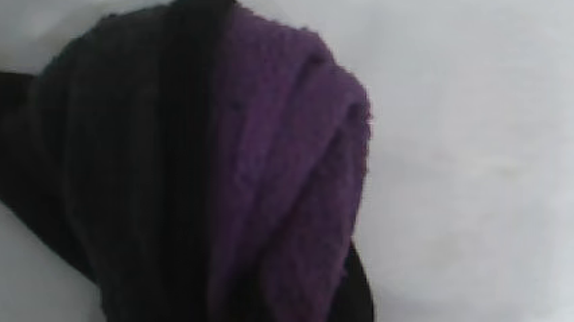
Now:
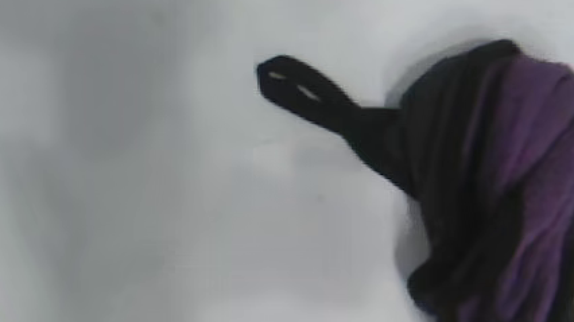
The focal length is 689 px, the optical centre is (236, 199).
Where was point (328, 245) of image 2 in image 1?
out of view
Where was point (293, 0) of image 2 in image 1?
out of view
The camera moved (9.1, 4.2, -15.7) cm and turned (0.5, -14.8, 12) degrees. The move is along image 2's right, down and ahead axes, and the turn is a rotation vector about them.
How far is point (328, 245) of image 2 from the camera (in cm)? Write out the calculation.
In image 1: out of view, so can't triangulate
Depth ≈ 26.9 cm
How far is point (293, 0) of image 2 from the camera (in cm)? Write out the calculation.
In image 1: out of view, so can't triangulate
Depth ≈ 26.8 cm
